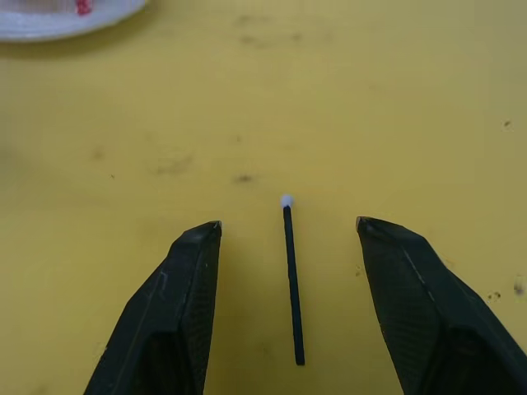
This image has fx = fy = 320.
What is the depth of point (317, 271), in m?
0.106
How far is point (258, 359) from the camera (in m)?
0.090
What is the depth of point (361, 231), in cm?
10.8
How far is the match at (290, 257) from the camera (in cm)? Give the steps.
Physical size ≈ 5.7 cm
Opposite edges: (286, 195), (299, 365)
Size in the image = √((299 - 286)² + (365 - 195)²) = 170 px
Distance = focal length × physical size / size in the image = 320 × 5.7 / 170 = 10.7 cm
